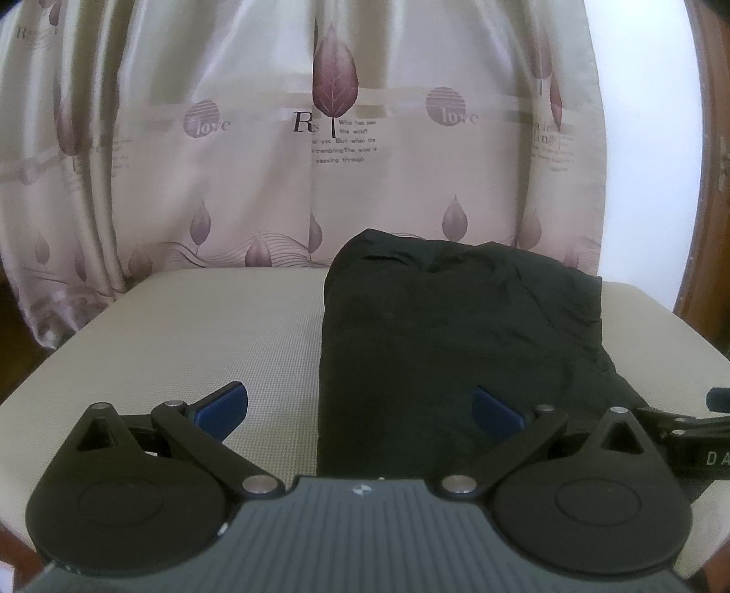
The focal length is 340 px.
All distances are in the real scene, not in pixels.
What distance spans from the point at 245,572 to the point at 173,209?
692 millimetres

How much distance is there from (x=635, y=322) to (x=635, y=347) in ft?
0.39

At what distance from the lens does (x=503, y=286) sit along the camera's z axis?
263mm

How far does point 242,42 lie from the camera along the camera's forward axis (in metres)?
0.46

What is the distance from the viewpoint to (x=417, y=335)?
0.23 metres

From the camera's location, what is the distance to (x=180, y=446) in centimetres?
7.0

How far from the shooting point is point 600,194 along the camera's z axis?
581 millimetres

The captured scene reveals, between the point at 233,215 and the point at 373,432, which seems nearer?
the point at 373,432

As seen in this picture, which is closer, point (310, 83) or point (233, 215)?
point (310, 83)

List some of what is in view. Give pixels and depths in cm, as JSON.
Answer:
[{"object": "leaf-print curtain", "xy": [319, 136], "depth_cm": 50.1}]

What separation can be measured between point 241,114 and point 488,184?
1.597 feet

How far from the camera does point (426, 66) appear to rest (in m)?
0.48

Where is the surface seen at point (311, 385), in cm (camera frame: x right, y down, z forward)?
(-5.3, 8.6, 34.8)

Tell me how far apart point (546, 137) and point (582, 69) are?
225mm

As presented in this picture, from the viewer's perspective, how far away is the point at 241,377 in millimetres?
353

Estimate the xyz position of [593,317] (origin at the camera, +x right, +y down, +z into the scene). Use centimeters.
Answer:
(21.9, 1.3, 26.7)

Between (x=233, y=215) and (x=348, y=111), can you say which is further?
(x=233, y=215)

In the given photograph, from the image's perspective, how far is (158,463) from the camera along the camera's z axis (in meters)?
0.06
